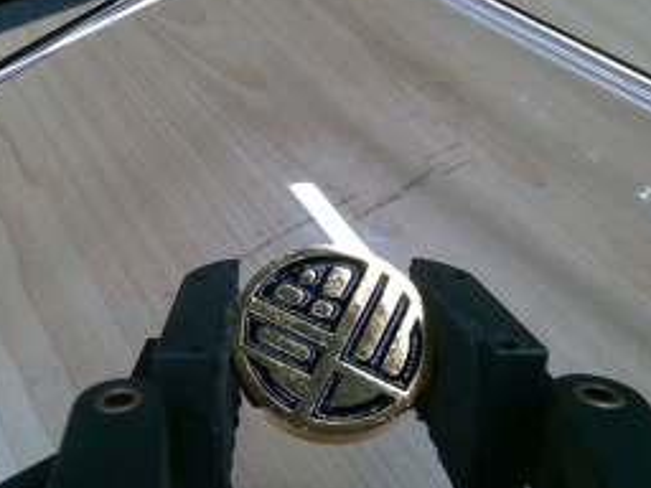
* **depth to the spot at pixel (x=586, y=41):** 10.1 in
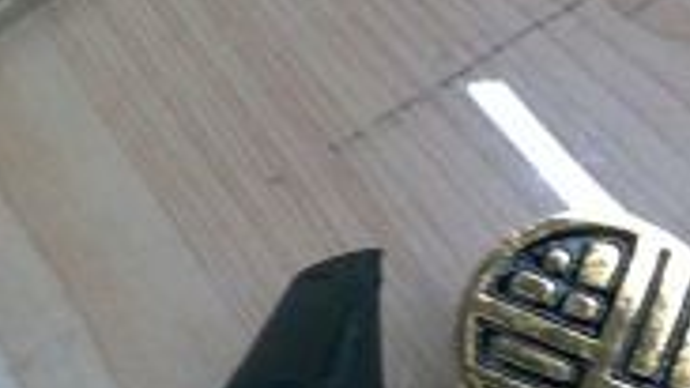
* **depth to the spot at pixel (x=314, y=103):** 5.7 in
